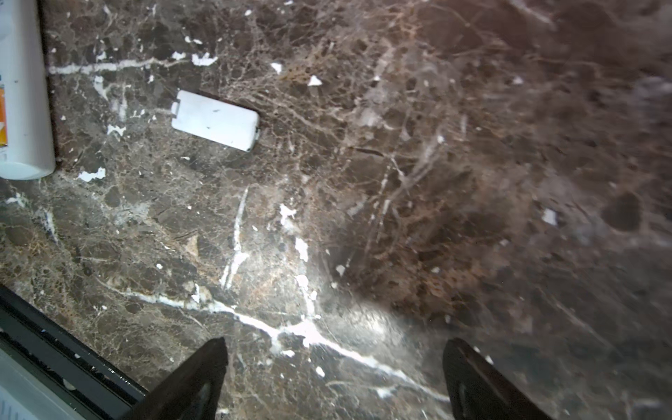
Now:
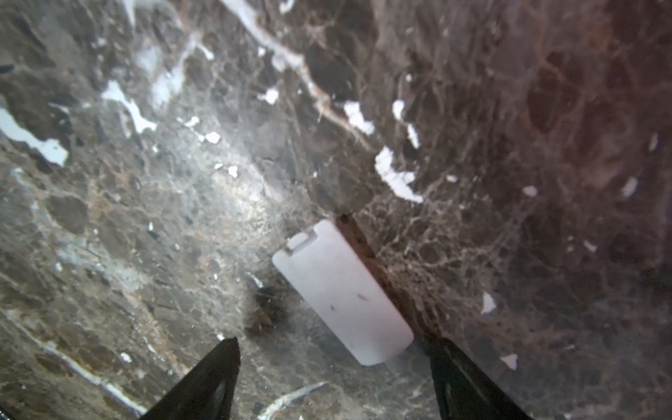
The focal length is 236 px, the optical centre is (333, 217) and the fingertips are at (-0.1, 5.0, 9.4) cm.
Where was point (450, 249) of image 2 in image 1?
[242, 62]
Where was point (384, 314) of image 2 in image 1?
[233, 112]
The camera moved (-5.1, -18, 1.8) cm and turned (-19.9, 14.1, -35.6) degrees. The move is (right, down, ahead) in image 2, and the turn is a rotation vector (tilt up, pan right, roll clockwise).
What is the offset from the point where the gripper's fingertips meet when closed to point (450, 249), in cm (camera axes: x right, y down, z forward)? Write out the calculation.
In image 1: (242, 62)
Lens distortion: small
With the camera's turn undone = (242, 62) rotated by (19.9, -14.1, 35.6) degrees = (323, -192)
Disparity in y = -192 - 249 = -441 px
Pixels from centre = -192 - 217 = -409 px
Depth = (focal length · move down - pixels from centre · move ahead) / disparity = (236 · (-18) - (-409) · 1.8) / (-441) = (-4248 - (-736.2)) / (-441) = -3511.8 / (-441) = 8.0 cm
Right of the camera = (x - centre x) · depth / focal length = (450 - 333) · 8.0 / 236 = 4.0 cm
Down from the camera = (y - centre y) · depth / focal length = (249 - 217) · 8.0 / 236 = 1.1 cm
Offset = (right, down, depth) - fingertips = (4.0, 1.1, 8.0) - (-0.1, 5.0, 9.4) = (4.1, -3.9, -1.4) cm
Between the fingers? no
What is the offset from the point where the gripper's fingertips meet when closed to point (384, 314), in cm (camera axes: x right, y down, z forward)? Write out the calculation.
In image 1: (233, 112)
Lens distortion: small
With the camera's turn undone = (233, 112) rotated by (19.9, -14.1, 35.6) degrees = (268, -118)
Disparity in y = -118 - 314 = -432 px
Pixels from centre = -118 - 217 = -335 px
Depth = (focal length · move down - pixels from centre · move ahead) / disparity = (236 · (-18) - (-335) · 1.8) / (-432) = (-4248 - (-603)) / (-432) = -3645 / (-432) = 8.4 cm
Right of the camera ≈ 1.8 cm
Down from the camera ≈ 3.3 cm
Offset = (right, down, depth) - fingertips = (1.8, 3.3, 8.4) - (-0.1, 5.0, 9.4) = (1.9, -1.7, -1.0) cm
Between the fingers? no
